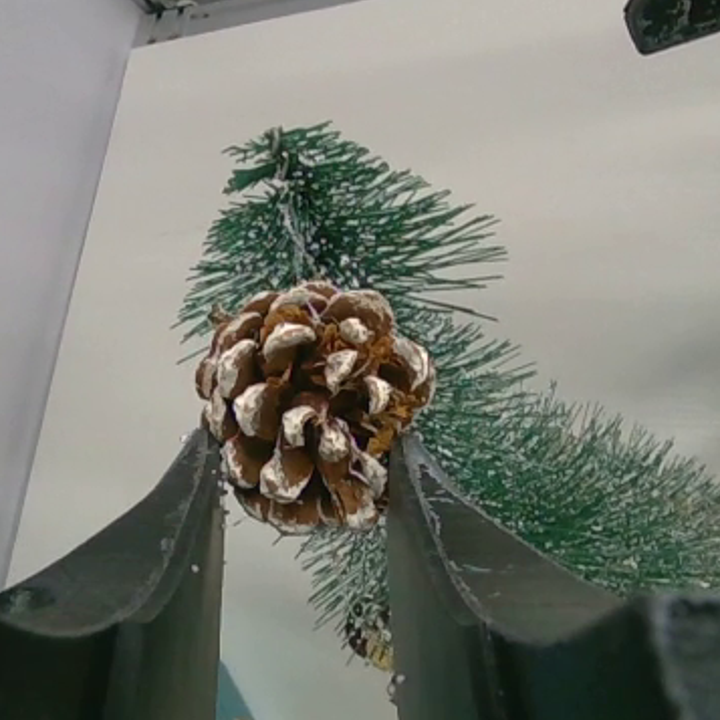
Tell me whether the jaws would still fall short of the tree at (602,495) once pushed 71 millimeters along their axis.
no

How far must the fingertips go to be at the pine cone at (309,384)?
15 millimeters

